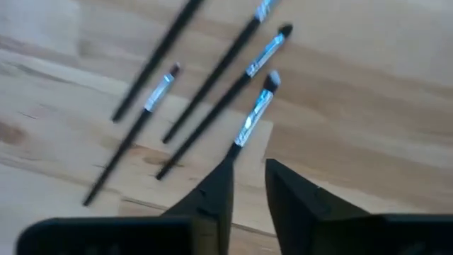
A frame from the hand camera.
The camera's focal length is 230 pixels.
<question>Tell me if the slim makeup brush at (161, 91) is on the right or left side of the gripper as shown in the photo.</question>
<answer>left</answer>
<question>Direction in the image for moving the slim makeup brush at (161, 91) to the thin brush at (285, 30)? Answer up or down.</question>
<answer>up</answer>
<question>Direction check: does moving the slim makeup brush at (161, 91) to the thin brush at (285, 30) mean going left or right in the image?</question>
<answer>right</answer>
